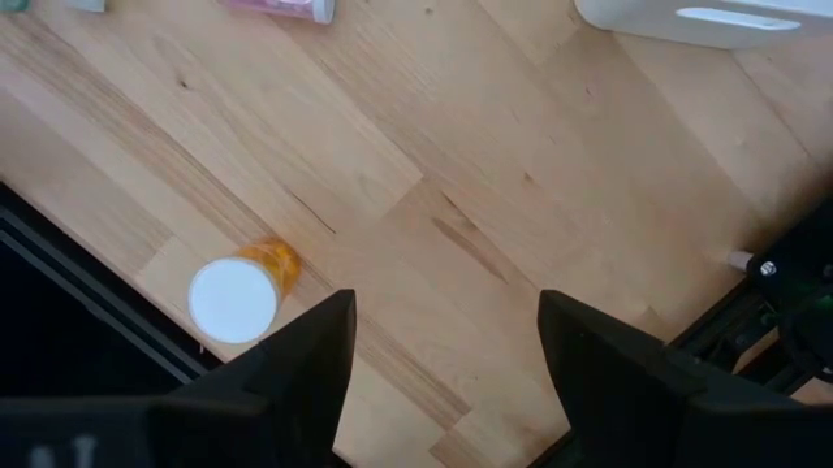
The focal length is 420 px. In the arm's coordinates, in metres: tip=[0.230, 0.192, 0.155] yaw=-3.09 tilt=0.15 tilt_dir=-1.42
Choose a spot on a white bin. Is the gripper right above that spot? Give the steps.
White bin: at (716, 24)
Spot straight below the gripper: (437, 208)
Gap right in the image ~ 0.128 m
Gap up in the image ~ 0.097 m
Image right, in the arm's axes = (cos(yaw), sin(yaw)) = (cos(-3.09), sin(-3.09)) = (-0.999, -0.052)
Image up, in the arm's axes = (-sin(yaw), cos(yaw)) = (0.052, -0.999)
Move = gap right * image right + gap up * image up = 0.128 * (-0.999, -0.052) + 0.097 * (0.052, -0.999) = (-0.123, -0.104) m
New position = tip + move = (0.230, 0.192) + (-0.123, -0.104) = (0.107, 0.088) m
Length of the move = sqrt((-0.123)**2 + (-0.104)**2) = 0.161 m
Lined up (within 0.02 m)? 0.161 >= 0.02, so no
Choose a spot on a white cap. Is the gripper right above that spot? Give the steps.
White cap: at (236, 293)
Spot straight below the gripper: (437, 208)
Gap right in the image ~ -0.103 m
Gap up in the image ~ -0.033 m
Image right, in the arm's axes = (cos(yaw), sin(yaw)) = (cos(-3.09), sin(-3.09)) = (-0.999, -0.052)
Image up, in the arm's axes = (-sin(yaw), cos(yaw)) = (0.052, -0.999)
Move = gap right * image right + gap up * image up = -0.103 * (-0.999, -0.052) + (-0.033) * (0.052, -0.999) = (0.101, 0.038) m
New position = tip + move = (0.230, 0.192) + (0.101, 0.038) = (0.331, 0.230) m
Length of the move = sqrt(0.101**2 + 0.038**2) = 0.108 m
Lined up (within 0.02 m)? 0.108 >= 0.02, so no
